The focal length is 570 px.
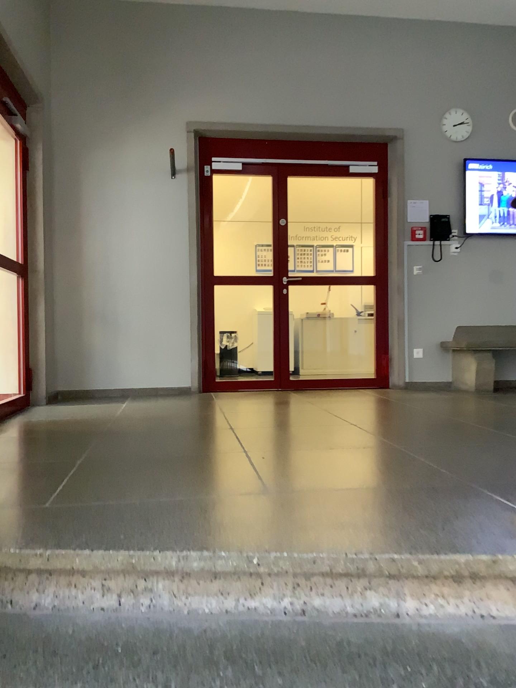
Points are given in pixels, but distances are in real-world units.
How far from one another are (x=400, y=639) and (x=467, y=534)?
1.11ft

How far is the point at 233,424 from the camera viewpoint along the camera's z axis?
326 centimetres

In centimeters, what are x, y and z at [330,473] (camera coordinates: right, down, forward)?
(28, 51, 215)

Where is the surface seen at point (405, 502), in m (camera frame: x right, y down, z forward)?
(0.46, 0.51, 1.77)

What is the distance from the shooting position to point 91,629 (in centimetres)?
136

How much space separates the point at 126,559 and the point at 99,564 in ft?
0.25

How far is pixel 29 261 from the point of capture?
15.1 ft

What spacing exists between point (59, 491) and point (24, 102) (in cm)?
361

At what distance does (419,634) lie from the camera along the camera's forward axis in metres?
1.33

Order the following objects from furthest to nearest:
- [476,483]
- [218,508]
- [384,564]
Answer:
[476,483], [218,508], [384,564]

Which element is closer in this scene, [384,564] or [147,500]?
[384,564]

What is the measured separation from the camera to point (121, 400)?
4484mm

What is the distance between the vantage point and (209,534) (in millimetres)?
1542

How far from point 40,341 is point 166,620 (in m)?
3.77

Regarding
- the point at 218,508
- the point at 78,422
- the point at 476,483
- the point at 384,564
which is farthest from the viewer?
the point at 78,422

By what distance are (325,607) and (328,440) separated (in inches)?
54.7

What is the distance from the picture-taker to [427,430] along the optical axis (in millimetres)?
3057

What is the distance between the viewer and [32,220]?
469cm

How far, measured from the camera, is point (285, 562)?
4.74ft

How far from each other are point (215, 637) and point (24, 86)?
439 cm

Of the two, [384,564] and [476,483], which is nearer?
[384,564]

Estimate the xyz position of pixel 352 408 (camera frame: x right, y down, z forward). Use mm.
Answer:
(662, 501, 3990)

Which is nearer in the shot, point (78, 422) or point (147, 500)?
point (147, 500)
